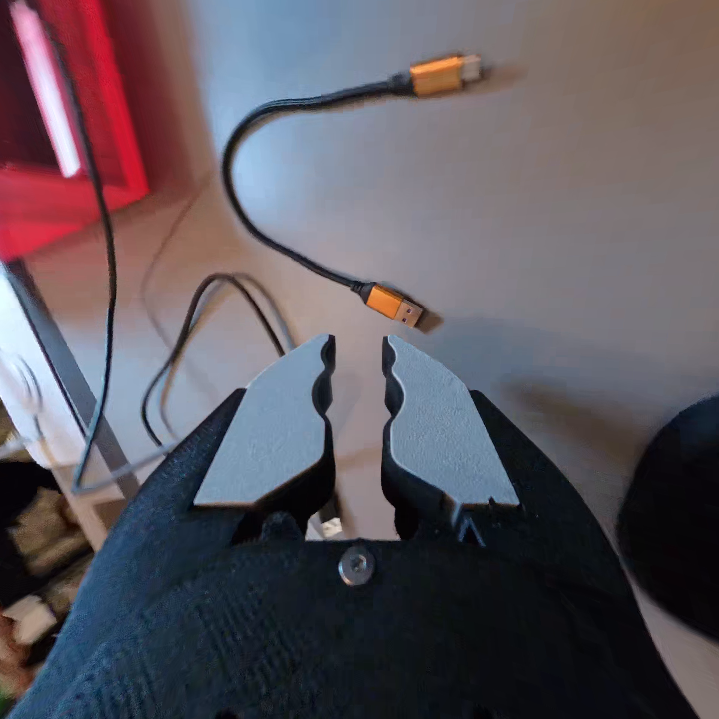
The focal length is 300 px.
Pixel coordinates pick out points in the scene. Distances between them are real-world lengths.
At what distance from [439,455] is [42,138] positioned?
0.363 m

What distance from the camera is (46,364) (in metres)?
0.342

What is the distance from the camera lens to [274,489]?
0.065 metres

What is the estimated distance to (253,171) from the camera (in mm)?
186

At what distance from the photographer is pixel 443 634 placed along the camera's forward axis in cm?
4.3

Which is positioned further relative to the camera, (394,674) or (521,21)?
(521,21)

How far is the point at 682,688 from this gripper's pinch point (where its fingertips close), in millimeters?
258

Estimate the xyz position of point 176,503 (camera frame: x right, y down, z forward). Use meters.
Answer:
(-0.038, 0.030, 0.062)

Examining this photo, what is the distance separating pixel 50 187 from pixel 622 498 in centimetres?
34.8

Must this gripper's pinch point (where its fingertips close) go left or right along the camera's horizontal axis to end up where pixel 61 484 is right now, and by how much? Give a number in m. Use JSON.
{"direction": "left", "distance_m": 0.414}

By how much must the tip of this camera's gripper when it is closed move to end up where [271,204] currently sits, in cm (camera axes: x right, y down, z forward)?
(-5.4, -8.7, 4.3)

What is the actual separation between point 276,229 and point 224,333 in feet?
0.294

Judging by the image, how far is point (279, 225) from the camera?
0.619 feet

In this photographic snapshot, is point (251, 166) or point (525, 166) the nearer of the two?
point (525, 166)

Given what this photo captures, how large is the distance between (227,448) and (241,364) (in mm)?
168

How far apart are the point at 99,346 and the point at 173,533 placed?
330mm

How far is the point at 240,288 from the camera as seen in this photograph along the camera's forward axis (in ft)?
0.647

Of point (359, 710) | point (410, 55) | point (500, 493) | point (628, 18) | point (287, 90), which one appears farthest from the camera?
point (287, 90)

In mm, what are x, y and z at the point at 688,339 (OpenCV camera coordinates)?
(139, -8, 127)

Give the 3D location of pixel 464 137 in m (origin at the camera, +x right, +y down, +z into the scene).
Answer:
(0.049, -0.103, 0.140)

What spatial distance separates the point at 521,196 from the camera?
137 millimetres

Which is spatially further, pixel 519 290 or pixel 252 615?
pixel 519 290

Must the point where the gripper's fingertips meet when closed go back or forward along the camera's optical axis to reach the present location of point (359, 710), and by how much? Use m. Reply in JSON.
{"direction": "back", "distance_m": 0.108}

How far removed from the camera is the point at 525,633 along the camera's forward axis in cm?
4.3

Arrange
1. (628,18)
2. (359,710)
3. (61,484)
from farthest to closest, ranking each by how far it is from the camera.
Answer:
(61,484)
(628,18)
(359,710)

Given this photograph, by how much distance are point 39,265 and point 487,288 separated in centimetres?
41.8

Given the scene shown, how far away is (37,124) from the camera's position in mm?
229
